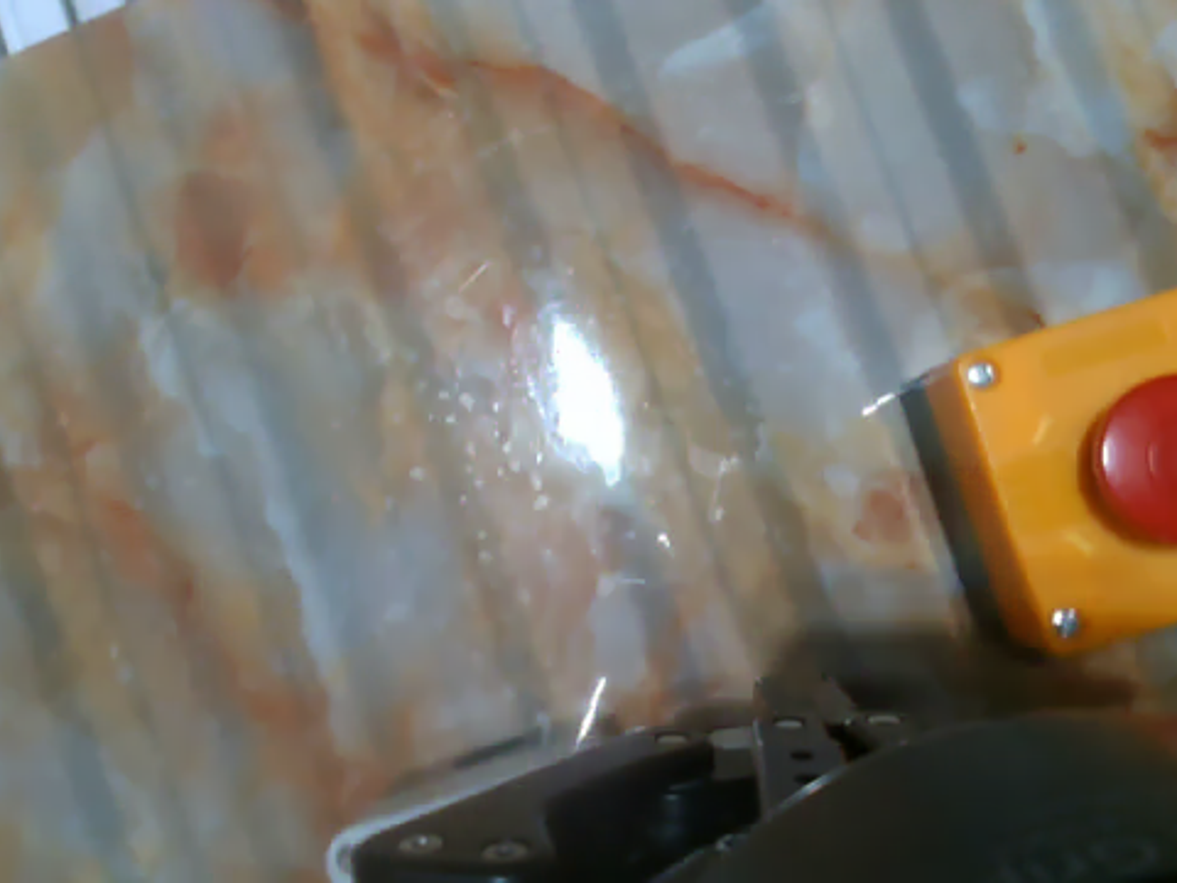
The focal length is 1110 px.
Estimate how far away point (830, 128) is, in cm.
34.5
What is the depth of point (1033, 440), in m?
0.273
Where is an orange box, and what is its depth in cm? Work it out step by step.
Position in the image: (1109, 467)
Endpoints: (1077, 321), (1170, 624)
Apparent size = sqrt((1170 - 1077)^2 + (624 - 321)^2) = 317 px
Physical size: about 7.7 cm
Depth = focal length * physical size / apparent size = 1110 * 7.7 / 317 = 27.0 cm
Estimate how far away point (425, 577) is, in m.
0.342
